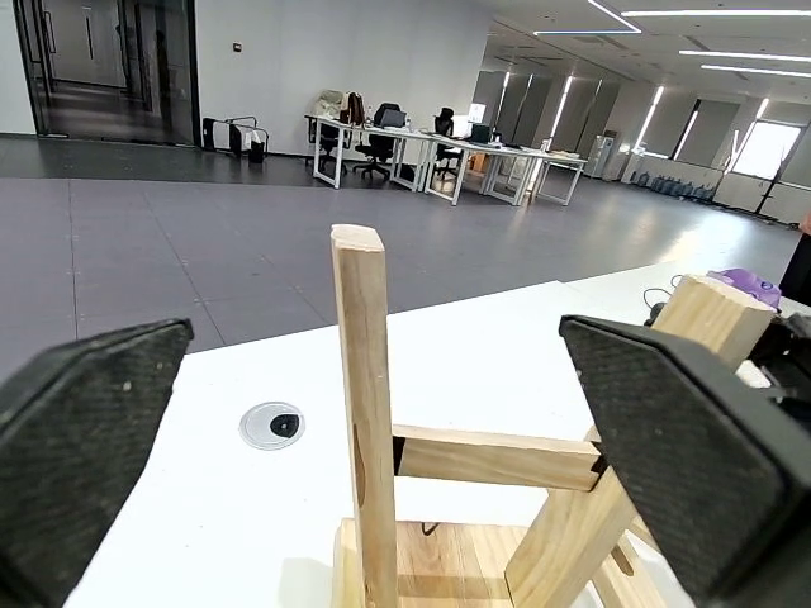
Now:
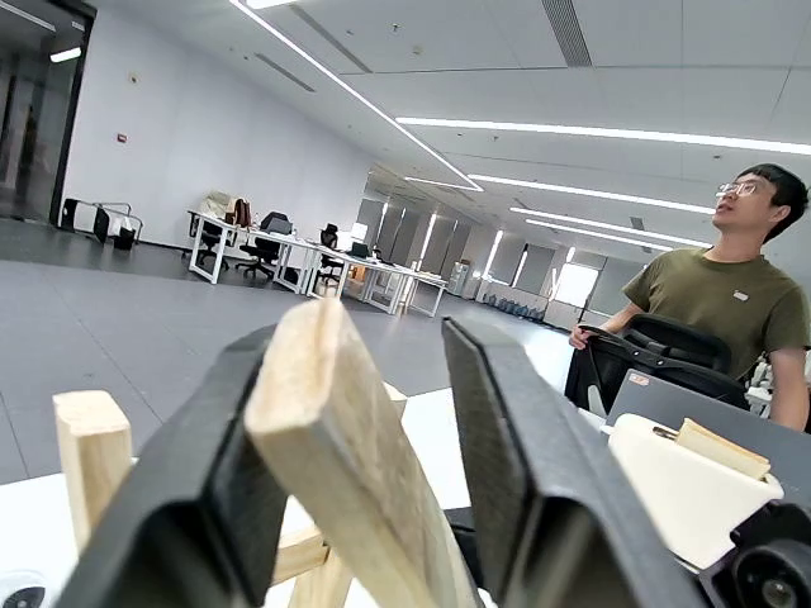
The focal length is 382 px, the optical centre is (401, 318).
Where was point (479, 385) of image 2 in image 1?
on the gripper
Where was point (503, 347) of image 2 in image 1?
moved
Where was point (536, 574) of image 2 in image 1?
on the gripper
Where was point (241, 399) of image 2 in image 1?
on the gripper
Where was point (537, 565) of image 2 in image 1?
on the gripper
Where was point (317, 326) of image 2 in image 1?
moved
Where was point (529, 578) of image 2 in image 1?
on the gripper
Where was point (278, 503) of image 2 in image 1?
on the gripper
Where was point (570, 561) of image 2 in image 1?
on the gripper
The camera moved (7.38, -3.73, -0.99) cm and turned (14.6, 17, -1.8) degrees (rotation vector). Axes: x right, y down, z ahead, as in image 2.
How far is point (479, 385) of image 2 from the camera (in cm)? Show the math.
In image 1: it moves with the camera, so can't triangulate
Estimated depth ≈ 6.9 cm
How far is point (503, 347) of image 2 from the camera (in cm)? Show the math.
In image 1: it moved, so can't triangulate
Estimated depth ≈ 7.3 cm
